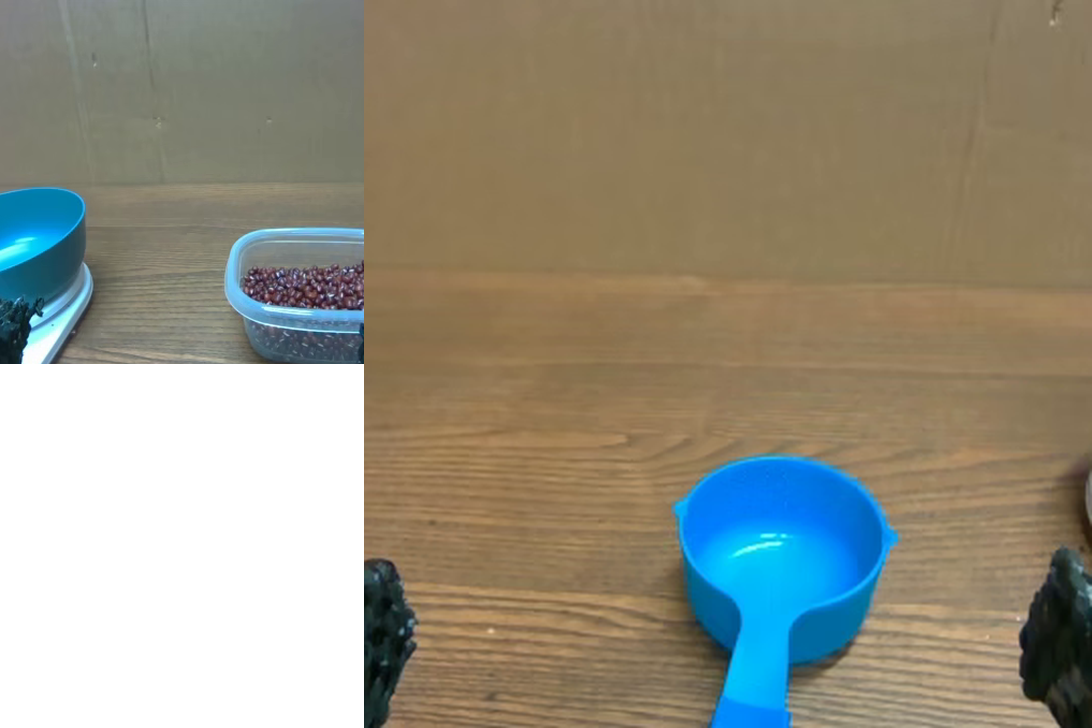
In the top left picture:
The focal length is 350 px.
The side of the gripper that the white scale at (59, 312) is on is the left.
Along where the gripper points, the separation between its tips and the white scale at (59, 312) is 17.9 cm.
